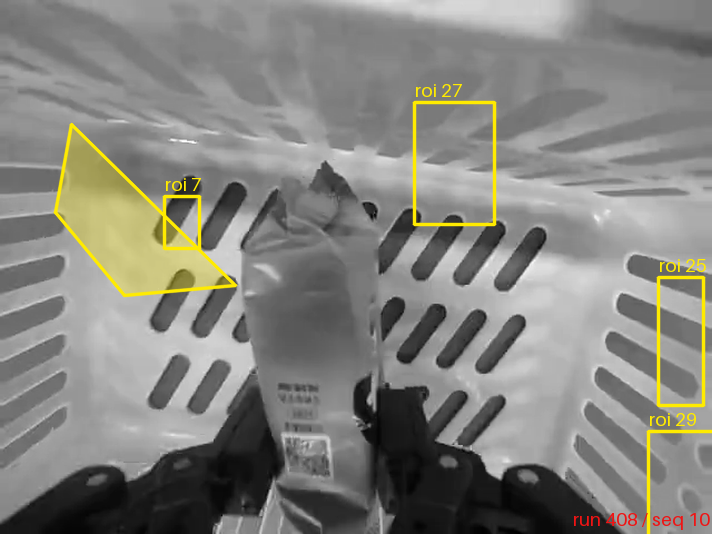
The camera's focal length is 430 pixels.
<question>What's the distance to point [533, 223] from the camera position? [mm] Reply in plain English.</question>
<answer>That's 217 mm.</answer>
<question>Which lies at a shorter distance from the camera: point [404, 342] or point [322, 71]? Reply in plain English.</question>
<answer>point [322, 71]</answer>
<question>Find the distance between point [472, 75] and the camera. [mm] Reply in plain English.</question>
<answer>Point [472, 75] sits about 68 mm away.</answer>
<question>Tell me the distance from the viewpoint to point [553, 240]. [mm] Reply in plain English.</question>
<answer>I'd say 219 mm.</answer>
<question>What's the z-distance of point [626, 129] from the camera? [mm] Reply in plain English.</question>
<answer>86 mm from the camera.</answer>
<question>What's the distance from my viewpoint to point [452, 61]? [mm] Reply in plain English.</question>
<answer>Close to 64 mm.</answer>
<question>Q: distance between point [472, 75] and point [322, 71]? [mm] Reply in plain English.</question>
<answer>Somewhere around 27 mm.</answer>
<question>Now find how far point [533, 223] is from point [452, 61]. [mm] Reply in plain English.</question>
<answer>Close to 170 mm.</answer>
